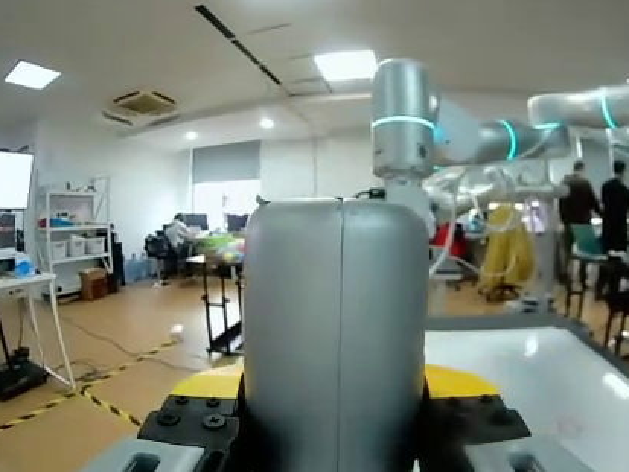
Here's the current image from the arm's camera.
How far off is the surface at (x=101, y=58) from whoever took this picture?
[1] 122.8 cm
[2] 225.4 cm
2
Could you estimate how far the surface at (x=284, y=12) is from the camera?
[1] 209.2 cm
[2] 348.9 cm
1
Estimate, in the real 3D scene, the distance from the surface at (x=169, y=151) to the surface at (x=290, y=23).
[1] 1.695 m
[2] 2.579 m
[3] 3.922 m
3
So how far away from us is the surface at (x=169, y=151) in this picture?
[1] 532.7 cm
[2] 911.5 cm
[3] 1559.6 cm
1
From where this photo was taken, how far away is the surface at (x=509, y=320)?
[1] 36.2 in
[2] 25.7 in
2
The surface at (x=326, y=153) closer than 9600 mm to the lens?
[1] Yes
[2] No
1
